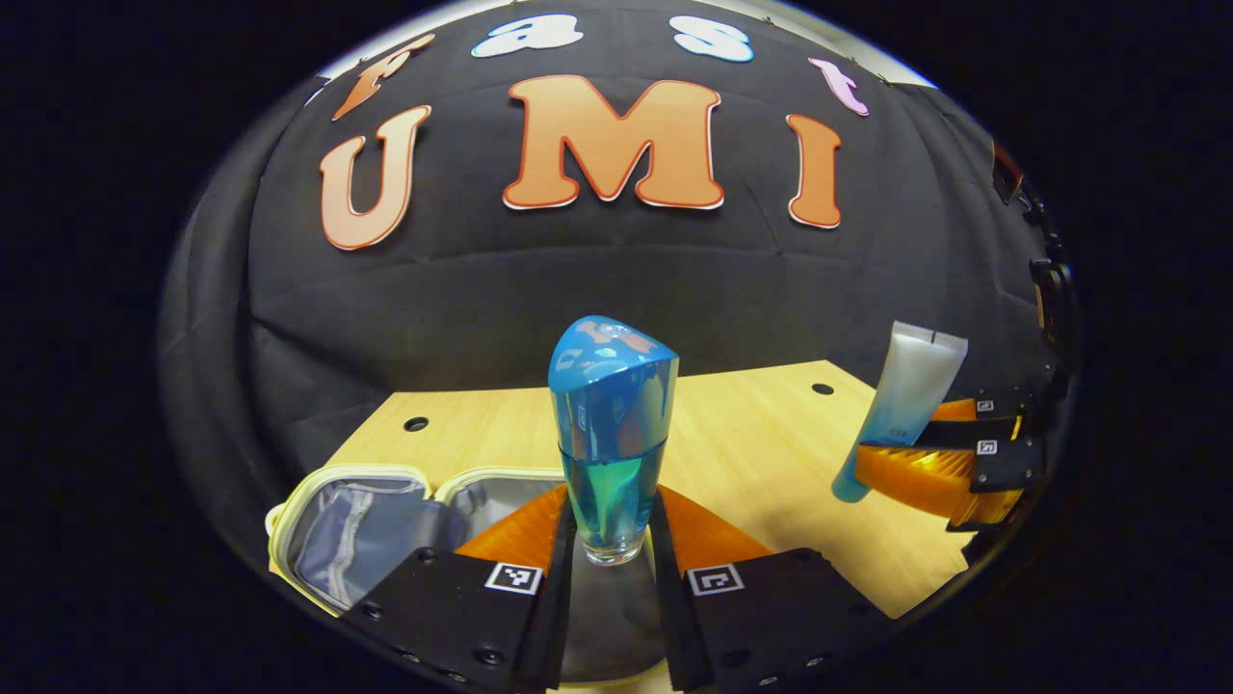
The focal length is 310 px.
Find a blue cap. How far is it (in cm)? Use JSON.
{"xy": [614, 364], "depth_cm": 7.9}
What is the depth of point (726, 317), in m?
0.627
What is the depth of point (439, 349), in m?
0.595
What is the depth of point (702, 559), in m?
0.073
